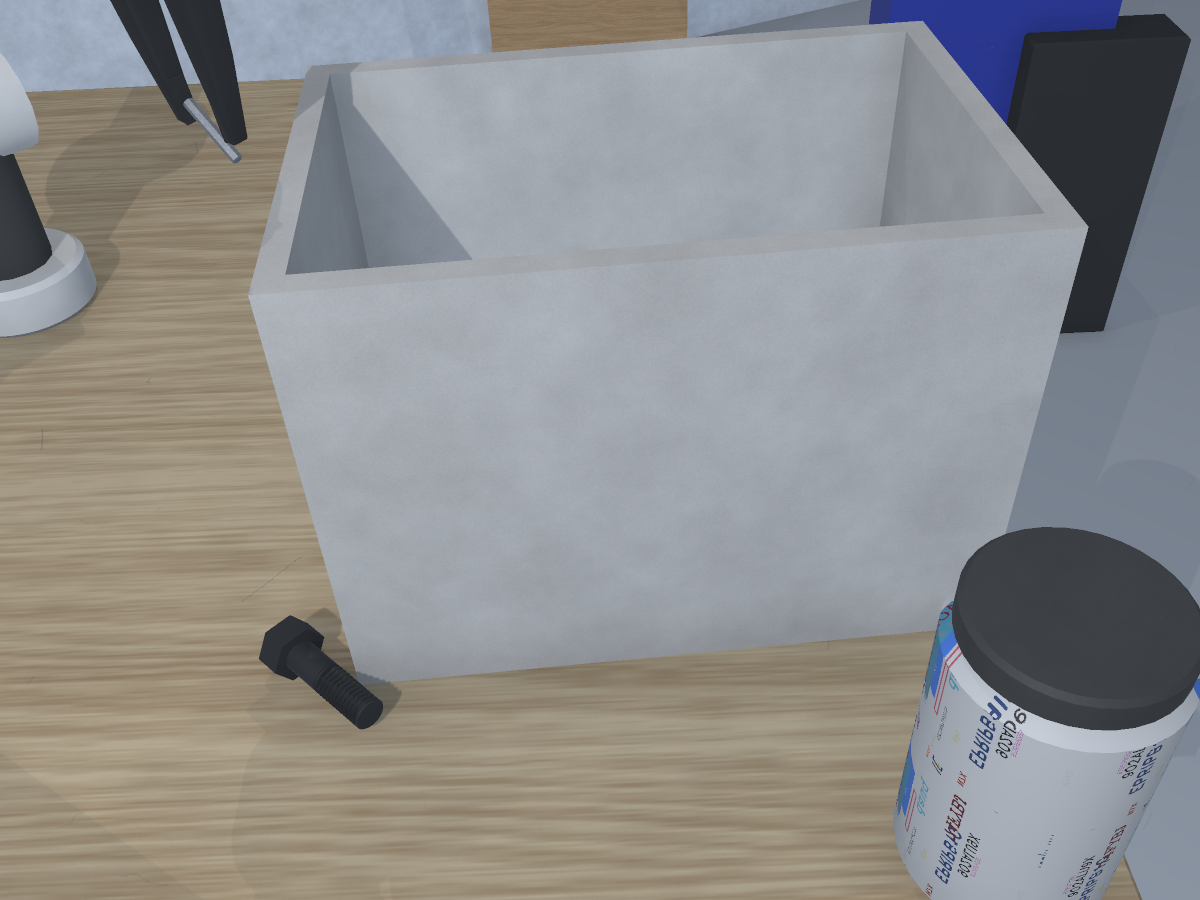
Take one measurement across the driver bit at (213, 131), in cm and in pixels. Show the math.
True span ≈ 3.5 cm
Edge pixels: (186, 99), (238, 161)
Span in the image = √((238 - 186)² + (161 - 99)²) = 81 px
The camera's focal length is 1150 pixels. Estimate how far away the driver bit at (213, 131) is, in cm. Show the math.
Depth = focal length · true span / span in the image = 1150 · 3.5 / 81 = 49.7 cm
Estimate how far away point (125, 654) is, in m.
0.566
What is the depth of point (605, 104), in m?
0.566
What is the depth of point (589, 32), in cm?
290.2
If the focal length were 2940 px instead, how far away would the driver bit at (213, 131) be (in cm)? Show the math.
Depth = focal length · true span / span in the image = 2940 · 3.5 / 81 = 127.0 cm
